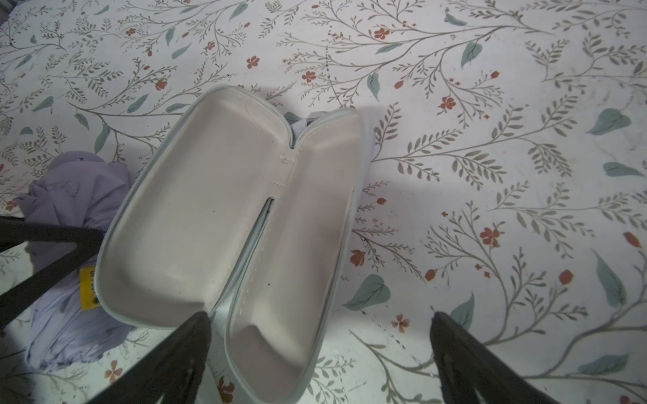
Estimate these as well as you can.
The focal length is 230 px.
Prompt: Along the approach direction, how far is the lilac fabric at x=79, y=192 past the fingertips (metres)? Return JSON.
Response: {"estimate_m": 0.100}

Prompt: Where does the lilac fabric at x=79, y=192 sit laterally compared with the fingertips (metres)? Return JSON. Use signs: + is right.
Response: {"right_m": -0.196}

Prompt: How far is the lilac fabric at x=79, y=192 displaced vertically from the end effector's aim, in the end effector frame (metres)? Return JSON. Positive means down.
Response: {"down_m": -0.010}

